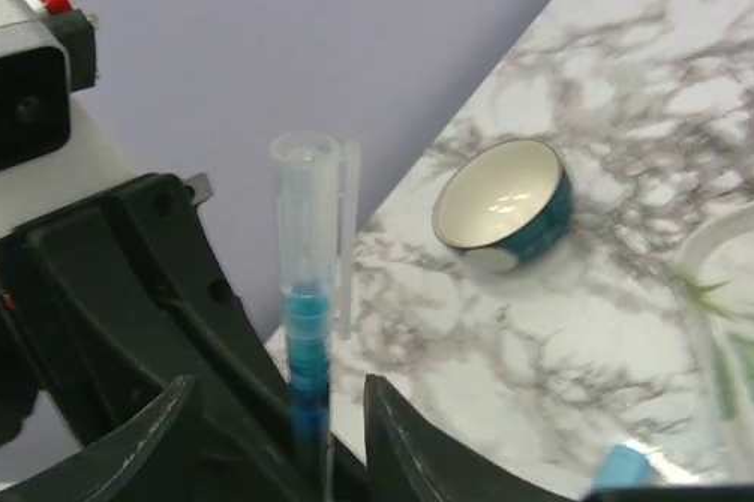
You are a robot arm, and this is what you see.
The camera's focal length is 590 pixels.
Not the length, the width: how wide is the bowl near x=504, y=209 (cm)?
10.6 cm
What is the depth value of the bowl near x=504, y=209 (cm)?
51.6 cm
Estimate the camera's range to the small translucent pen cap near x=314, y=168. Report lengths in cm.
9.4 cm
